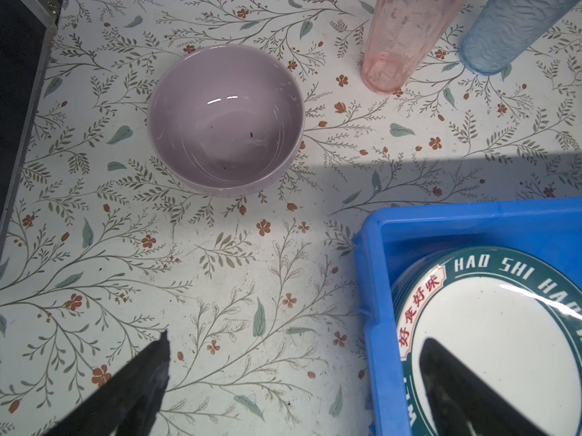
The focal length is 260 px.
1. If this image were rotated 180 degrees, which side of the pink tumbler @ (419, 5) would the gripper be on, right or left?
Right.
2. Which way do you tap the pink tumbler @ (419, 5), right or left in this view, to open the gap between it and the blue tumbler @ (528, 3)?
Left.
3. Would a gripper starting at the right edge of the image have more or less risk of hitting the blue tumbler @ (528, 3) than one at the left edge?
More.
